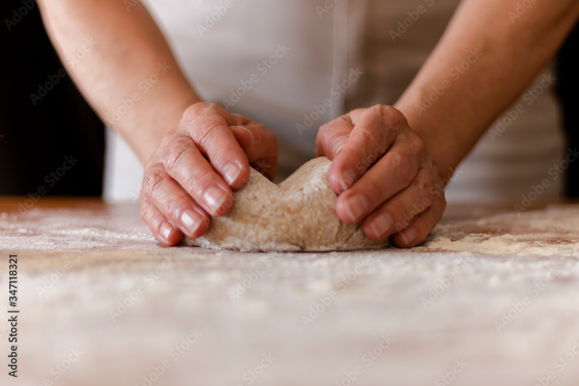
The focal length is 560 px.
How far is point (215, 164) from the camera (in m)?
0.377
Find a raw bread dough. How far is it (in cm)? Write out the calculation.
Position in the image: (285, 216)
Endpoints: (183, 240), (386, 242)
Apparent span = √((386 − 183)² + (242 − 240)²) = 203 px
True span ≈ 13.5 cm
Distance from the camera = focal length × true span / apparent span = 560 × 13.5 / 203 = 37.2 cm
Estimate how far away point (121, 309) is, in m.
0.265
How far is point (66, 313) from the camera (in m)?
0.263
